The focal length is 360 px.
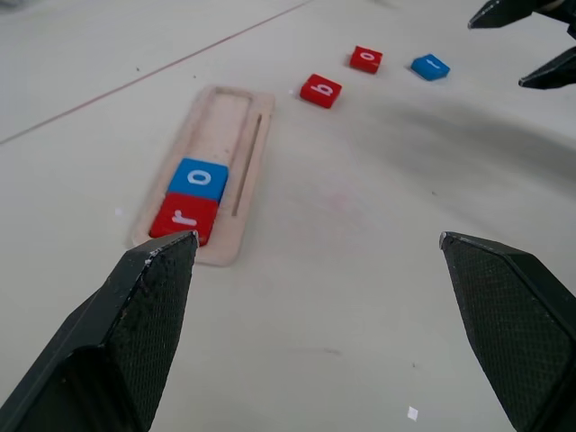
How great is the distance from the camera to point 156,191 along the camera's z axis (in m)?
0.209

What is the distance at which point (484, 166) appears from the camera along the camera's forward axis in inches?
11.00

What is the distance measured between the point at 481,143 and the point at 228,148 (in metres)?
0.214

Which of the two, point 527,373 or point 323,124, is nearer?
point 527,373

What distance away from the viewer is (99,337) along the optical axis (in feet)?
0.186

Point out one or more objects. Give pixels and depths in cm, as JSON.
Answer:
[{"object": "blue block", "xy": [431, 66], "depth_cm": 35.5}]

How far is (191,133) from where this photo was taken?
245 mm

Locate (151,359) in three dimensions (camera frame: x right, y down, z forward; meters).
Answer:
(-0.027, 0.028, 0.070)

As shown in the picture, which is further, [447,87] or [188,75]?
[447,87]

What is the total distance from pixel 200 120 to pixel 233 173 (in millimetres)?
57

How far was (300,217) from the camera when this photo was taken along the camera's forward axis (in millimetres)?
216

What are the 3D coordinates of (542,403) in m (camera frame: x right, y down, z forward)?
(0.046, 0.033, 0.062)

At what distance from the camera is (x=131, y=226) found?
191 millimetres

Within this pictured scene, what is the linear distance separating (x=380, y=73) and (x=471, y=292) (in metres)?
0.308

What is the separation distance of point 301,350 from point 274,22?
341 millimetres

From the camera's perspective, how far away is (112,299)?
63mm

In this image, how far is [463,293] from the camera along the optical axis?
9.1 cm

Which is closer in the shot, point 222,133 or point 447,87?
point 222,133
